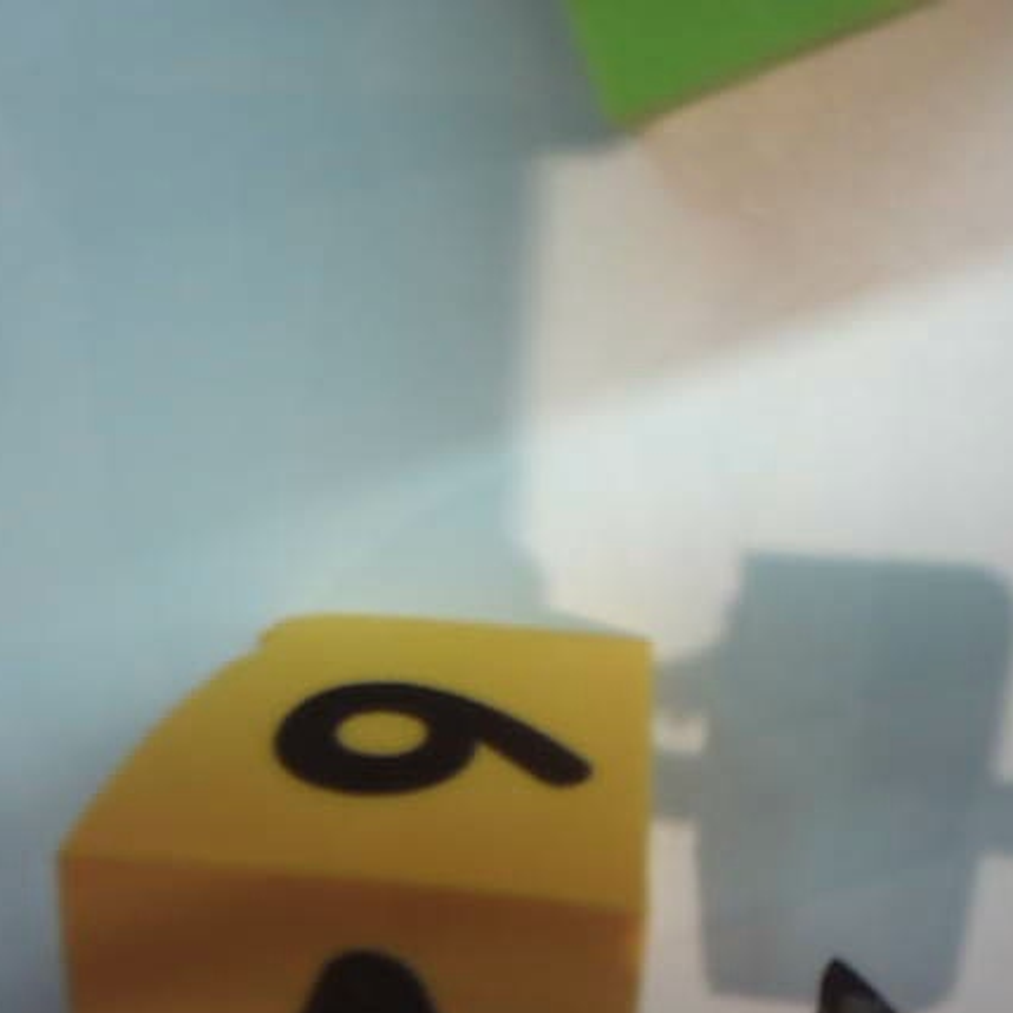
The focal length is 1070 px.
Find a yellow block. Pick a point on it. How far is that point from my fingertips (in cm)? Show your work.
Where the fingertips would meet: pixel (390, 999), depth ≈ 9.5 cm
Yellow block: pixel (360, 877), depth ≈ 8.5 cm
Ahead = object depth − fingertip depth = 8.5 − 9.5 = -1.0 cm
Right of the fingertips ≈ -0.1 cm
Down from the fingertips ≈ -1.4 cm
Distance = √(ahead² + right² + down²) = √((-1.0)² + (-0.1)² + (-1.4)²) = 1.7 cm
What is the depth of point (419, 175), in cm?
11.4
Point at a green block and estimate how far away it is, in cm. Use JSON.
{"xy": [711, 48], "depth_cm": 6.1}
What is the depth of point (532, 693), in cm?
11.6
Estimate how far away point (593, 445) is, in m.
0.12
